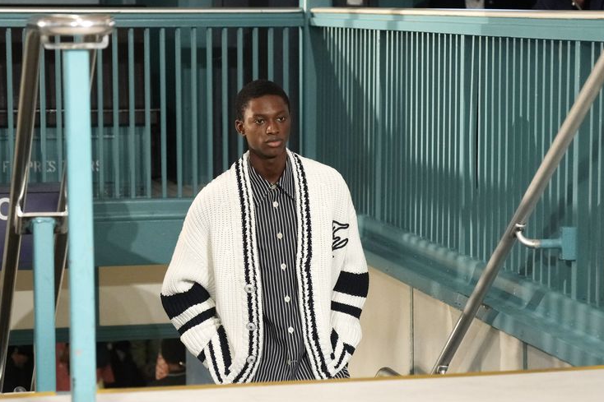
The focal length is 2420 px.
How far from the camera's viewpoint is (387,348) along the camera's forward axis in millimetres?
12771

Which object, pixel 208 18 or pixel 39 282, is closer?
pixel 39 282

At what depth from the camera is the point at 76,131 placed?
432 cm

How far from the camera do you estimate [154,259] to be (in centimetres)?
1467

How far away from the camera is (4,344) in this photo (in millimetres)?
7962

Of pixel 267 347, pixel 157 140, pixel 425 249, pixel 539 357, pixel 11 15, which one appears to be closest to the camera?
pixel 267 347

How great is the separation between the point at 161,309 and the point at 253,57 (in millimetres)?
3102

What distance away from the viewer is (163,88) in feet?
46.9

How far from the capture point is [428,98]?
1131cm

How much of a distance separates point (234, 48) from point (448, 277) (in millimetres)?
7058

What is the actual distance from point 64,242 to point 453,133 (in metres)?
3.72

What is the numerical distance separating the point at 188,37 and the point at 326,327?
1036 cm

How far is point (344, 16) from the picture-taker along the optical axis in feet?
44.3

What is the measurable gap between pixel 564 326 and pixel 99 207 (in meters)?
6.29

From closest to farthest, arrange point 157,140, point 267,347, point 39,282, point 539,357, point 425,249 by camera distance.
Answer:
point 39,282
point 267,347
point 539,357
point 425,249
point 157,140

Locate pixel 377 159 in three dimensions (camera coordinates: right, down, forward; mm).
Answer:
(397, -217, 12780)

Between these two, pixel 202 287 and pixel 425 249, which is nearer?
pixel 202 287

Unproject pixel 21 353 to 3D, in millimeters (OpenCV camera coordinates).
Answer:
(-2397, 1309, 20705)

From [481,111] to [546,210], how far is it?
50.9 inches

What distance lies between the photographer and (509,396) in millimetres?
4641

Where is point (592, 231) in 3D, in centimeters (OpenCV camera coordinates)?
(102, 11, 847)

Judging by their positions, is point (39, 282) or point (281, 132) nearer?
point (39, 282)

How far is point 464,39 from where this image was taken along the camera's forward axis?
1043cm
